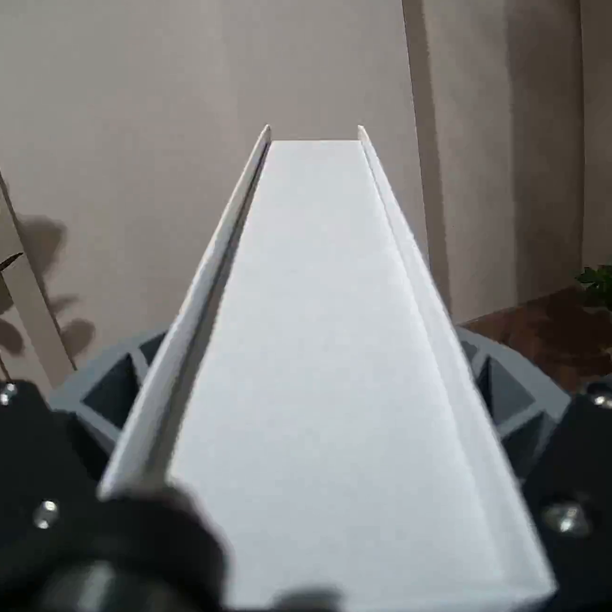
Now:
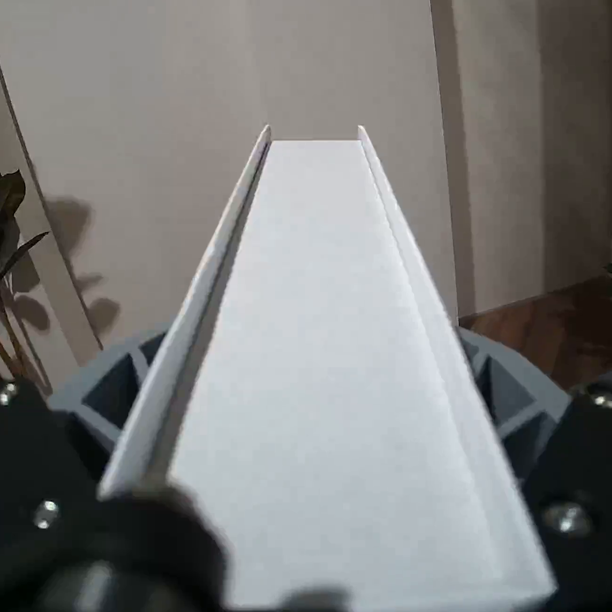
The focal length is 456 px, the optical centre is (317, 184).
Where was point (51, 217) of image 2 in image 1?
[24, 238]
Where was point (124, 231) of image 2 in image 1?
[99, 251]
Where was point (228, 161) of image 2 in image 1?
[205, 179]
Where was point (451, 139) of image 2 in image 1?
[426, 154]
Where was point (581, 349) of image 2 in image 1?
[557, 357]
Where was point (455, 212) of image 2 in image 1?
[430, 226]
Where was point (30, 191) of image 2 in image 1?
[3, 211]
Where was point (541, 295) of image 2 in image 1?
[514, 307]
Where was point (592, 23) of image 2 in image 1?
[559, 40]
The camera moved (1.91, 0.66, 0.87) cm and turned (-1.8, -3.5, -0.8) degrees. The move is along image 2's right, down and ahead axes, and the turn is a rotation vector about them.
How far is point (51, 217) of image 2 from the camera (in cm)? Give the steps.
In image 1: (24, 238)
Lens distortion: too large to triangulate
Depth ≈ 145.9 cm
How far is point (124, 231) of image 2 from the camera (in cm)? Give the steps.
In image 1: (99, 251)
Lens distortion: small
Corrected for the turn = (99, 251) rotated by (1.8, 3.5, 0.8) degrees = (132, 232)
Shift in x = 132 − 124 = 8 px, too small to triangulate
Depth ≈ 151.2 cm
